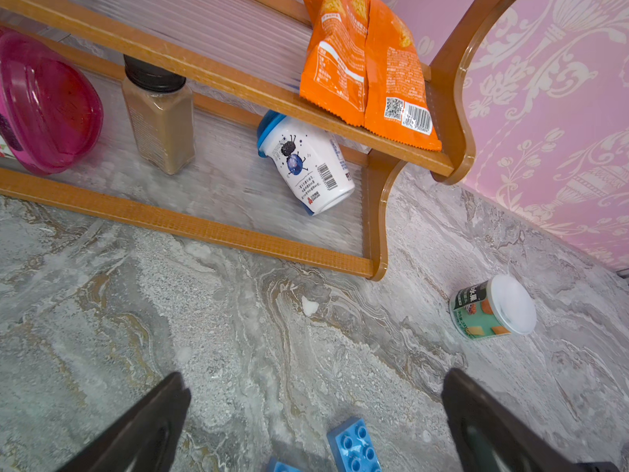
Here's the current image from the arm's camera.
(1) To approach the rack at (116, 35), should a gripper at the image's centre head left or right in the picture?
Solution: Left.
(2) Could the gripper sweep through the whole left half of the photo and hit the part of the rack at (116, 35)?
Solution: Yes.
